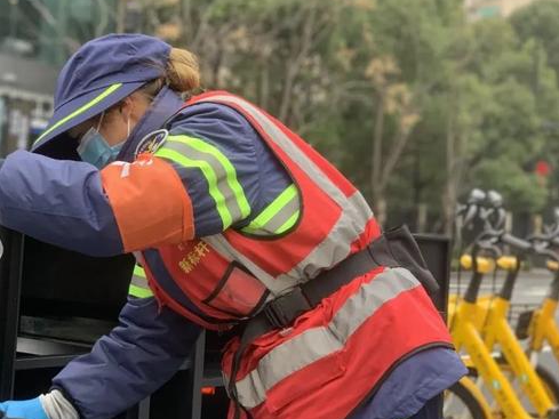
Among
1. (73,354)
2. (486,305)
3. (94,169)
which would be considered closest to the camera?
(94,169)

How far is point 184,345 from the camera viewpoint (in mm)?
2199

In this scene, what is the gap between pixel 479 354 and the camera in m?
4.62

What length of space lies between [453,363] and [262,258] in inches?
16.2

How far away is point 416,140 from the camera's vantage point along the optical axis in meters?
29.0

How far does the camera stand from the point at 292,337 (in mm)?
1850

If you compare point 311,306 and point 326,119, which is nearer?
point 311,306

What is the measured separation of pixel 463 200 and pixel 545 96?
21.6m

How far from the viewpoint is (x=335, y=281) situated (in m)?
1.89

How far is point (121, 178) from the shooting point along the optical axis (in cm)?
165

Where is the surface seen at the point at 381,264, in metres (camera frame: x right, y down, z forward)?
(0.20, 0.11, 1.94)

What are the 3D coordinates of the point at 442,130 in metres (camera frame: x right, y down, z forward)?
(4.65, -2.24, 28.27)

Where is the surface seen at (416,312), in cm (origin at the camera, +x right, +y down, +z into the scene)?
(26, 19, 187)

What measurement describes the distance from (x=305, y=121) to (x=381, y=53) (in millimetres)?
2652

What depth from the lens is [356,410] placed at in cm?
182

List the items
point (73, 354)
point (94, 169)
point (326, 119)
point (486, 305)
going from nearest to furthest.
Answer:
point (94, 169)
point (73, 354)
point (486, 305)
point (326, 119)

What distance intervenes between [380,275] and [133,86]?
1.96ft

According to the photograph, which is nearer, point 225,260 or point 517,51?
point 225,260

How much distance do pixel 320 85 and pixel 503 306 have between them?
2127cm

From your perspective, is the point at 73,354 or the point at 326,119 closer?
the point at 73,354

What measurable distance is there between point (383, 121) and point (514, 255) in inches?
910

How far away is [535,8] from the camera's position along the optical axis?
95.9 feet

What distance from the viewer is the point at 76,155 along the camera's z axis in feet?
6.75
